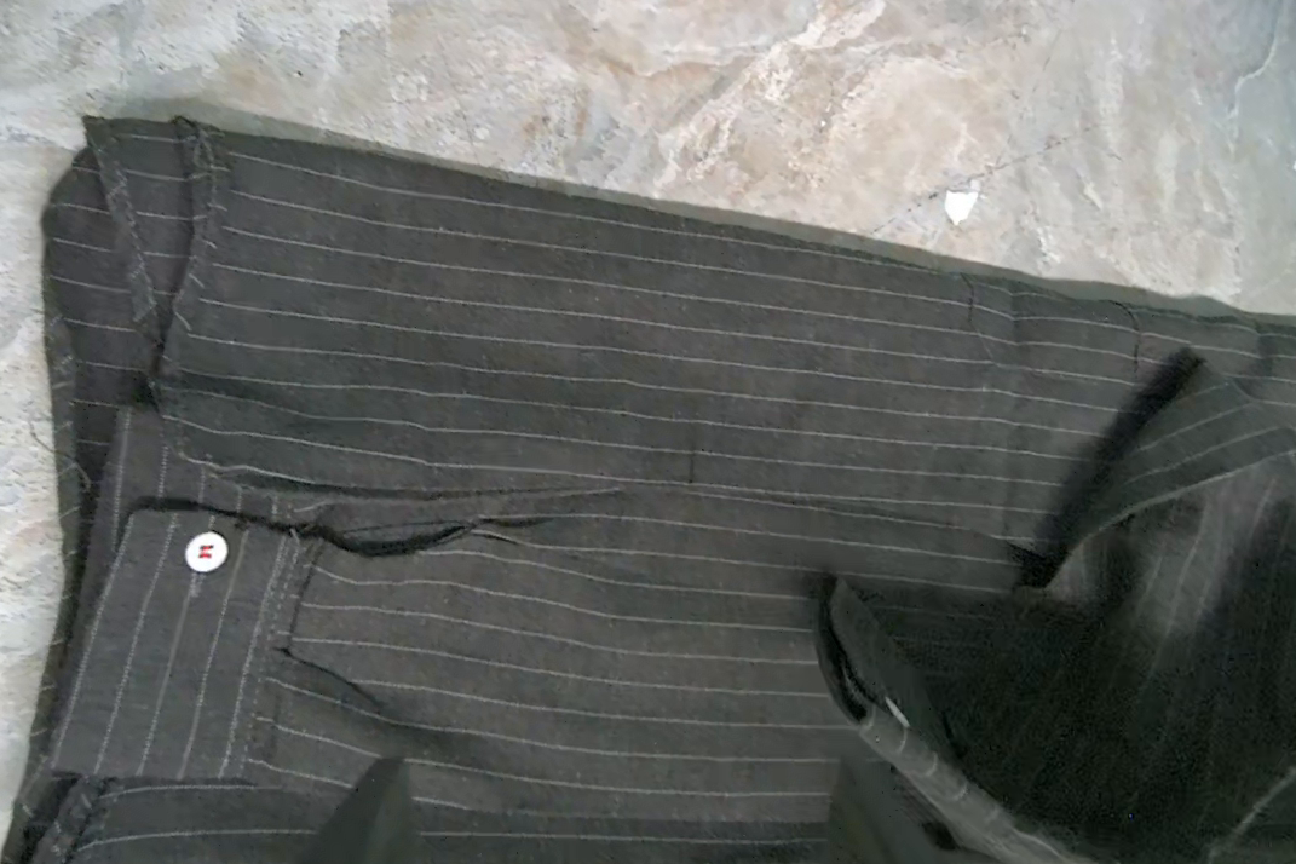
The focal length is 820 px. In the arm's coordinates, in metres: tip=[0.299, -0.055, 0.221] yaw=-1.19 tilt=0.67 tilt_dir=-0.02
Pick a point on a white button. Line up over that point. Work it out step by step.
White button: pixel (202, 549)
Where the gripper would land: (434, 567)
Offset right in the image ≈ -0.073 m
Offset up in the image ≈ 0.009 m
Image right, in the arm's axes = (cos(yaw), sin(yaw)) = (cos(-1.19), sin(-1.19)) = (0.372, -0.928)
Image up, in the arm's axes = (-sin(yaw), cos(yaw)) = (0.928, 0.372)
Move = offset right * image right + offset up * image up = -0.073 * (0.372, -0.928) + 0.009 * (0.928, 0.372) = (-0.019, 0.071) m
Target = tip + move = (0.299, -0.055) + (-0.019, 0.071) = (0.280, 0.016) m
Length of the move = sqrt((-0.019)^2 + 0.071^2) = 0.073 m
Lined up to begin with (within 0.02 m)? 0.073 >= 0.02, so no
